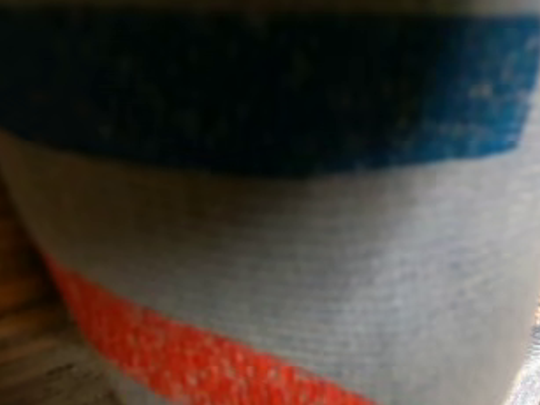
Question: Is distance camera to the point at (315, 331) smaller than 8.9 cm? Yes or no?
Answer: yes

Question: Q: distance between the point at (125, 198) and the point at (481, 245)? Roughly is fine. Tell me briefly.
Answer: Somewhere around 4 cm.

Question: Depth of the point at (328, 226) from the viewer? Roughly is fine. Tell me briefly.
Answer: Depth: 6 cm.

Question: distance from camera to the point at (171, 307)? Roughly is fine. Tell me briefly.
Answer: About 6 cm.

